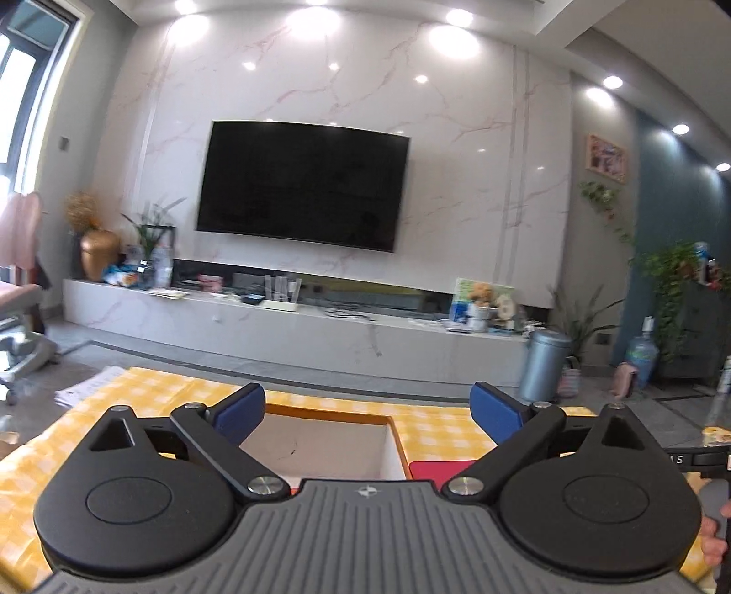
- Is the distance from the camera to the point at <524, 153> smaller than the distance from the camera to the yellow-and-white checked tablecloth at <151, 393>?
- Nope
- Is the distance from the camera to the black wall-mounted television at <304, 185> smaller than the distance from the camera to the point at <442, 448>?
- Nope
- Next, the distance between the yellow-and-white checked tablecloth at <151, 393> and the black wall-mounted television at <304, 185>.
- ~138.4 centimeters
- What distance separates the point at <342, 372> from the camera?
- ~172.1 centimeters
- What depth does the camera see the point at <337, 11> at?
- ~152.1 centimeters
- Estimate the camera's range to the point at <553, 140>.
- ~175.6 centimeters
